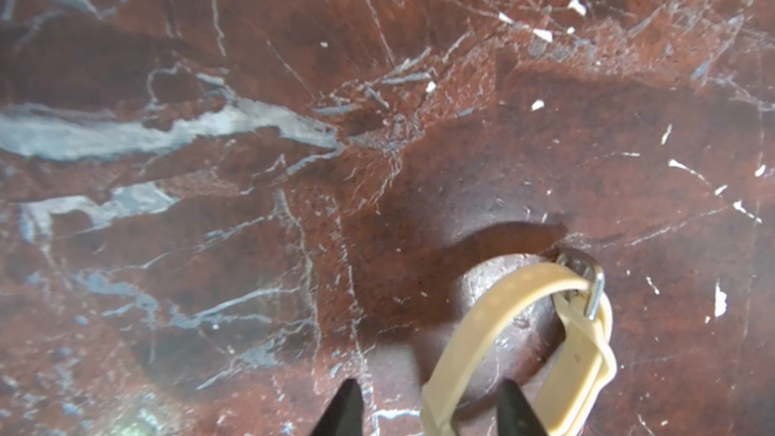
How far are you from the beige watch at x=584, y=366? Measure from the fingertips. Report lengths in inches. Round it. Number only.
2

